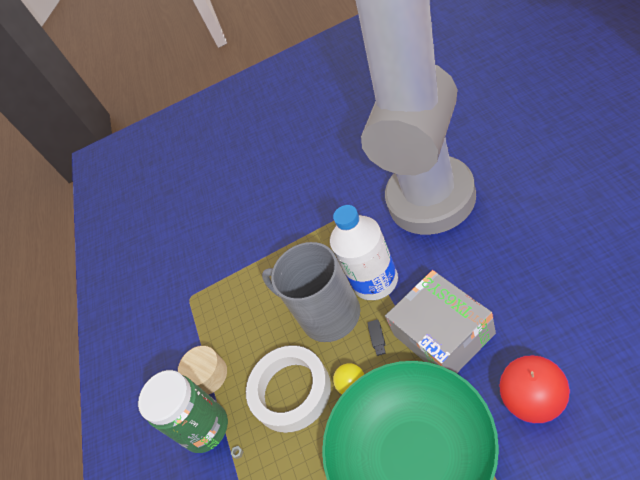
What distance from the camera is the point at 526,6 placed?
1.099 meters

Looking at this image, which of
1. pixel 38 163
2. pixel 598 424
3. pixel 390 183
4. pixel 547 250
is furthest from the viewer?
pixel 38 163

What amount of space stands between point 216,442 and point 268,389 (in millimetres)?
93

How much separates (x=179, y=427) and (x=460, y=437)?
326 mm

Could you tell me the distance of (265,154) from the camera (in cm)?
108.4

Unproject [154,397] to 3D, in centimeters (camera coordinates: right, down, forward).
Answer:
(-19.5, 18.6, 70.4)

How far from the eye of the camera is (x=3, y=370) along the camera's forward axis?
2162mm

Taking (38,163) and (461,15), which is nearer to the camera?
(461,15)

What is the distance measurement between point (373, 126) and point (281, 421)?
0.380m

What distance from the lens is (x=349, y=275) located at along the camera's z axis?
79.2 centimetres

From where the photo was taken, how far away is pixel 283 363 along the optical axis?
2.627 feet

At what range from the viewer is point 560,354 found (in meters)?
0.702

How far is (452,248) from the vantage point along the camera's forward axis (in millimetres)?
838

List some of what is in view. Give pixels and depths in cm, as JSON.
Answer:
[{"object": "USB stick", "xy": [377, 337], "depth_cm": 78.2}, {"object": "cylinder", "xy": [204, 368], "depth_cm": 80.9}]

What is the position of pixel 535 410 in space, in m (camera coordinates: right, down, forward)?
(0.226, 0.179, 0.625)

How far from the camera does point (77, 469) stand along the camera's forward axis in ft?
5.968

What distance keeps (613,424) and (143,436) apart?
1.928ft

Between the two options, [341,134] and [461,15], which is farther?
[461,15]
